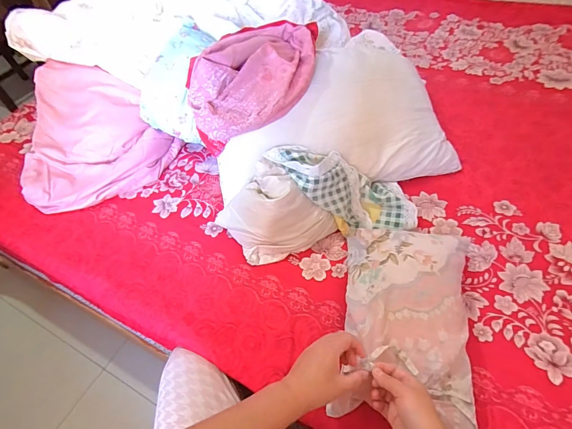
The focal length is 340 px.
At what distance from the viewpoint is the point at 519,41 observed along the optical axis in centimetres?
127.8

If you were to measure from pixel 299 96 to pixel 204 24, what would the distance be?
0.488 m

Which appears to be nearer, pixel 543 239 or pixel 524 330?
pixel 524 330

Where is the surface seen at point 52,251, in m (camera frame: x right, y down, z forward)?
(-0.583, 0.092, 0.841)

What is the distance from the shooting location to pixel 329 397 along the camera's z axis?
0.453 m

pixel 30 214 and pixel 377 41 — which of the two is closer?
pixel 30 214

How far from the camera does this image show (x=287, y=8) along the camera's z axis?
1111 mm

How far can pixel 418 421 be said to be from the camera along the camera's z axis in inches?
16.45

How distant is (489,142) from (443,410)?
2.505 feet

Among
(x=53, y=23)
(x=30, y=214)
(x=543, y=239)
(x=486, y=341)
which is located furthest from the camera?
(x=53, y=23)

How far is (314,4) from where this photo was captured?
1.148m

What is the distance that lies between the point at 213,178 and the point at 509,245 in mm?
765

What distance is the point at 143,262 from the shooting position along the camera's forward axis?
31.61 inches

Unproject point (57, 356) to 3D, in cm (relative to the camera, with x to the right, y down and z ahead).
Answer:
(-80.0, 49.6, 117.4)

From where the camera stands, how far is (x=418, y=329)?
1.915 ft

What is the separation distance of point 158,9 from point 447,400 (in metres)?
1.226

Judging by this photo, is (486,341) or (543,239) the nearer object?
(486,341)

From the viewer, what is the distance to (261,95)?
773mm

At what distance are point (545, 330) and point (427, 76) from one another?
2.979 feet

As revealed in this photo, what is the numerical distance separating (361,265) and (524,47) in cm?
116.6

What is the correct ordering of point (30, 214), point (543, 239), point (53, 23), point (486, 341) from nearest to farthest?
point (486, 341) < point (543, 239) < point (30, 214) < point (53, 23)

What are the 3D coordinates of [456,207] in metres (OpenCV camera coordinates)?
(0.425, -0.016, 0.835)

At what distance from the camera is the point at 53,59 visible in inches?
39.97
